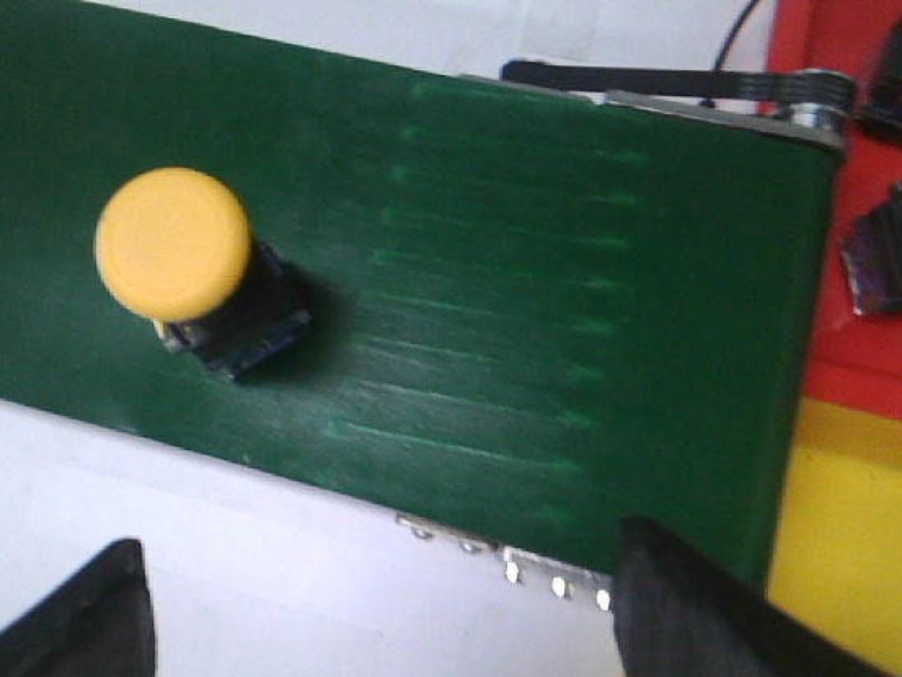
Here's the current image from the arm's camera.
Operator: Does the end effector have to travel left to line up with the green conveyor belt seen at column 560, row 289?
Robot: no
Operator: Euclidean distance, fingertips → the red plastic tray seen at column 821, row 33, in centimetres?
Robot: 34
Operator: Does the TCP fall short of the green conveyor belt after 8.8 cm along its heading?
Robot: yes
